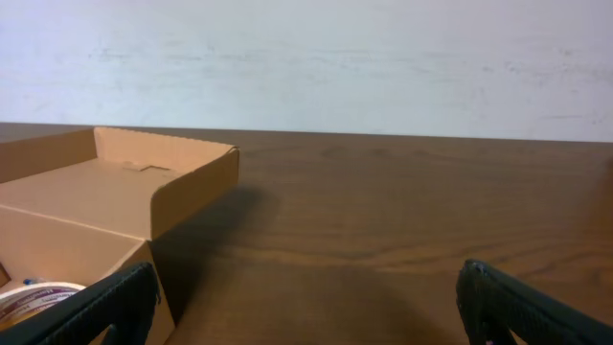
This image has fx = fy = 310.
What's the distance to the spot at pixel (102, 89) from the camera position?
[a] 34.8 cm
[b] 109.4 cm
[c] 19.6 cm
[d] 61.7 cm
[d] 61.7 cm

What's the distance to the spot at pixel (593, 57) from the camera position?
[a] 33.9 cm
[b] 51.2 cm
[b] 51.2 cm

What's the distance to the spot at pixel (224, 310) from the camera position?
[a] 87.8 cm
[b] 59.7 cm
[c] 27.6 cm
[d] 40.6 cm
[c] 27.6 cm

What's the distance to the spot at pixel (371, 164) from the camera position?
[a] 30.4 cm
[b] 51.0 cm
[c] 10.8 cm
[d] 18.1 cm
[b] 51.0 cm

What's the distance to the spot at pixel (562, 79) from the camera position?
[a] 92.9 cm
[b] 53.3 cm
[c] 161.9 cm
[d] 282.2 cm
[b] 53.3 cm

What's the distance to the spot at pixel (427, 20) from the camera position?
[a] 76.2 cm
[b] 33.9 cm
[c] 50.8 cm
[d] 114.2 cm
[c] 50.8 cm

